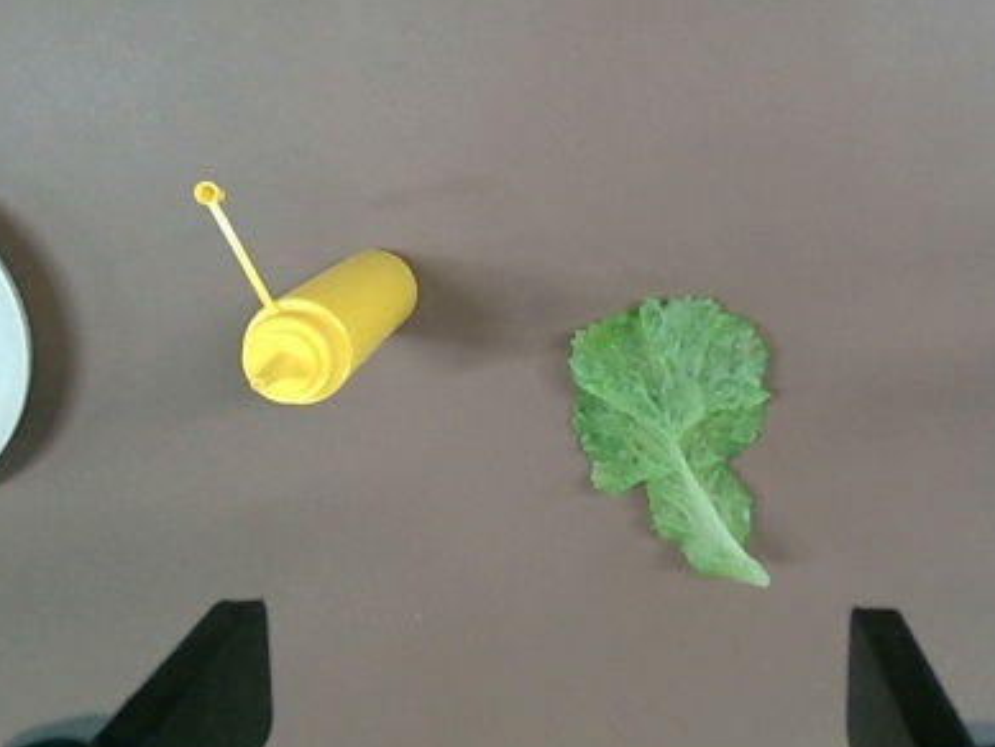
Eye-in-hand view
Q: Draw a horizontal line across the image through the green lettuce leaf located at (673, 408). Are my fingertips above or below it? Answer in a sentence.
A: In the image, the fingertips are below the green lettuce leaf located at (673, 408).
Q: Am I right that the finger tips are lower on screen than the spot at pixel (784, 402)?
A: Yes.
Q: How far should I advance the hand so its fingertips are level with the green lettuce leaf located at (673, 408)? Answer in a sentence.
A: Ignoring sideways offset, the green lettuce leaf located at (673, 408) is ahead of the fingertips along the gripper's pointing direction by 0.382 metres.
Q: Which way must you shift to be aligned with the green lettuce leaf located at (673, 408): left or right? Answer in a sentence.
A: Measured against the claw, the green lettuce leaf located at (673, 408) lies right.
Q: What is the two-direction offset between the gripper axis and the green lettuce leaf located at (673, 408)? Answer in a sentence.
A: To center the green lettuce leaf located at (673, 408) on the tool axis, the gripper moves 0.037 metres to the right and 0.061 metres down.
